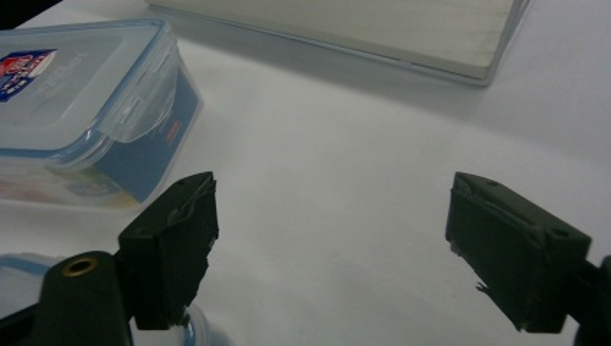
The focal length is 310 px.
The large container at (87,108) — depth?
It's 16.5cm away.
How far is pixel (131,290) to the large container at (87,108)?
Estimated: 13.9cm.
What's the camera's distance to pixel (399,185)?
Depth: 18.5cm.
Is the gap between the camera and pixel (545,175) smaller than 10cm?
no
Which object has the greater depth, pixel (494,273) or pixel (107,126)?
Pixel (107,126) is further away.
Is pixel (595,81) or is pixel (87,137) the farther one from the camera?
Pixel (595,81), it's more distant.
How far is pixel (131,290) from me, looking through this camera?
It's about 6.7cm away.
